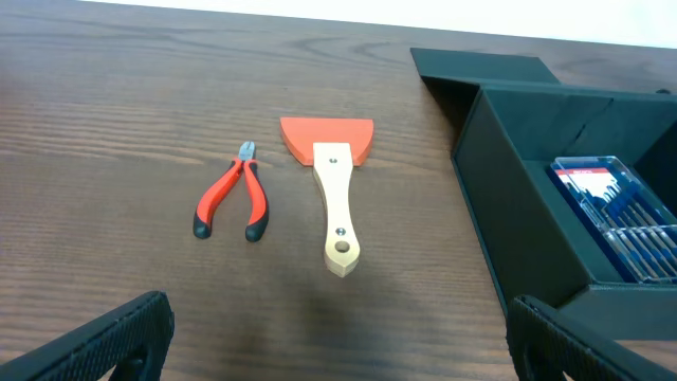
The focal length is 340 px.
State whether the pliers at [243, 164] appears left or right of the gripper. left
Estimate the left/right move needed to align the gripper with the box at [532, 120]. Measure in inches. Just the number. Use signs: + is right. 6.8
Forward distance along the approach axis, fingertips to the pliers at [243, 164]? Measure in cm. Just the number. 20.8
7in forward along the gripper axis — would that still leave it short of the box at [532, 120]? Yep
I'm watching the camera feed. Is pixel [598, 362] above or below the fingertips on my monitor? Below
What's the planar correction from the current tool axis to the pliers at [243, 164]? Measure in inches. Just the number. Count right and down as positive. (-3.4, 1.5)
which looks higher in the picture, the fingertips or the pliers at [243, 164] The pliers at [243, 164]
